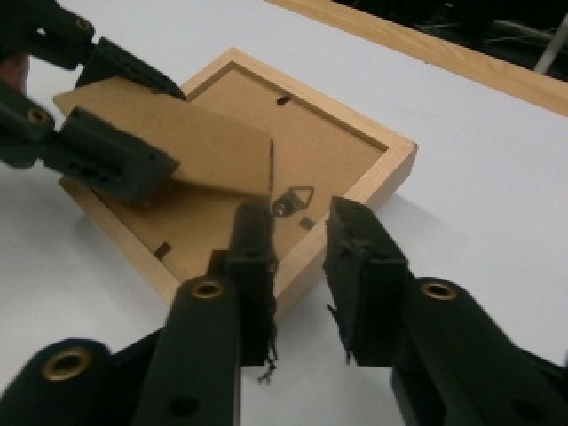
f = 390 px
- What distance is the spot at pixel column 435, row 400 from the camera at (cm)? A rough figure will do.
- I'd estimate 6 cm.
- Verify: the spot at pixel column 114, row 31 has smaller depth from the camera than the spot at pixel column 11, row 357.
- no
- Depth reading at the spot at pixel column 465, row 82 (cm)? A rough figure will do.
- Close to 31 cm.
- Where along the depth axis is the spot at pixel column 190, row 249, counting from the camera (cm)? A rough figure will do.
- It's about 16 cm away.
